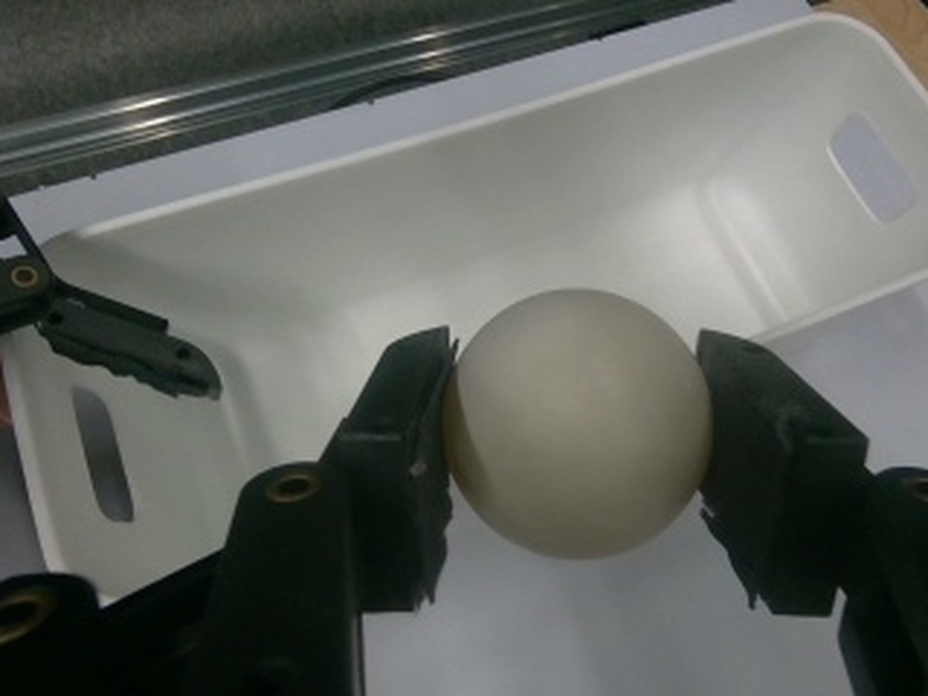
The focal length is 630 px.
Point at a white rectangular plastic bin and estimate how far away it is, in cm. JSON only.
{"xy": [746, 184], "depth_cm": 28.7}
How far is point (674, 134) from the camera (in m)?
0.24
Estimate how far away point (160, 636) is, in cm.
6.3
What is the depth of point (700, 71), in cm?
21.1
